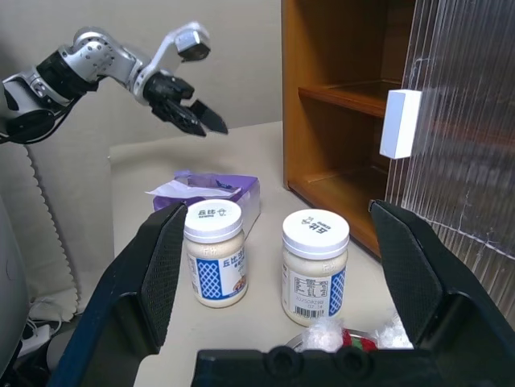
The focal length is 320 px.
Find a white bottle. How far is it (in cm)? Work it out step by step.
Position in the image: (315, 234)
Edges: (284, 267), (345, 268)
Apparent size = sqrt((345 - 284)^2 + (268 - 267)^2) = 61 px
Physical size: about 4.9 cm
Distance from the camera = focal length * physical size / apparent size = 320 * 4.9 / 61 = 25.7 cm
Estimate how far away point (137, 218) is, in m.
0.44
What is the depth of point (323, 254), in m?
0.24
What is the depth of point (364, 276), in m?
0.31
